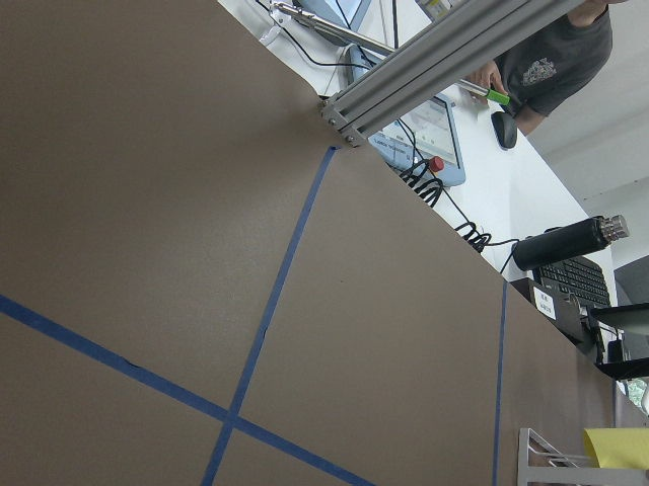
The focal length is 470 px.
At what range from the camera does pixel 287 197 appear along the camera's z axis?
51.4 centimetres

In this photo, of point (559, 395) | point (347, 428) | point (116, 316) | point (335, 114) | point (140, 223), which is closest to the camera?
point (116, 316)

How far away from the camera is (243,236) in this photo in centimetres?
45.9

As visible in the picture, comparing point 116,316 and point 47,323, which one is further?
point 116,316

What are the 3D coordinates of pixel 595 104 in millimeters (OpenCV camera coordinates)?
(1392, -721, 2407)

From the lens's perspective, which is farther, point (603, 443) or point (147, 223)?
point (603, 443)

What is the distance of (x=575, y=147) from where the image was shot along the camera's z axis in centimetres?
239.8

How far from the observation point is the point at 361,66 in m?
0.833

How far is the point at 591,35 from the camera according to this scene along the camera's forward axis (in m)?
1.351

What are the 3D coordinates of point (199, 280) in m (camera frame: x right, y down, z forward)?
(-0.110, 0.032, 0.413)

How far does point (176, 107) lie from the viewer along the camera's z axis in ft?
1.483

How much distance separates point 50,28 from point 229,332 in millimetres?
298

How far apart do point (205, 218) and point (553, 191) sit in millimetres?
1228

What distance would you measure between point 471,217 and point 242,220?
662mm

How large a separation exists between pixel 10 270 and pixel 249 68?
333mm

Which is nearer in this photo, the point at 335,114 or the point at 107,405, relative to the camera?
the point at 107,405

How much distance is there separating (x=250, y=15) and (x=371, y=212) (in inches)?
14.93

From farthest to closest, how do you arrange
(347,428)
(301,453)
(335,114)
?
(335,114) → (347,428) → (301,453)

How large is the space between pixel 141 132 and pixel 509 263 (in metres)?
0.869

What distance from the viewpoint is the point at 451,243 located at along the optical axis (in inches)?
28.07

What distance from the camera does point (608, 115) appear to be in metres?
2.332

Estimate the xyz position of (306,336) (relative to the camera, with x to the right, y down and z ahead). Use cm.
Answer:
(-1.8, 9.2, 47.2)

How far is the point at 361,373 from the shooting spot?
50.7 centimetres
